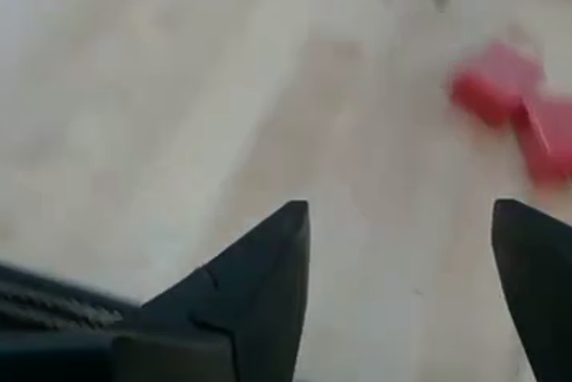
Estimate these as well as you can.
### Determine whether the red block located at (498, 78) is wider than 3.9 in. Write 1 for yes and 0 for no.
0

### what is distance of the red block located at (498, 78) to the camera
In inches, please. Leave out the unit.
14.6

